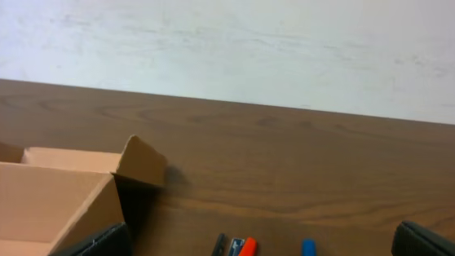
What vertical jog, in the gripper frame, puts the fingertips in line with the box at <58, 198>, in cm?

7.0 down

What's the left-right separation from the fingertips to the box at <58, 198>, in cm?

17.9 left

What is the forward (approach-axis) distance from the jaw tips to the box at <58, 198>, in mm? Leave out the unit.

122

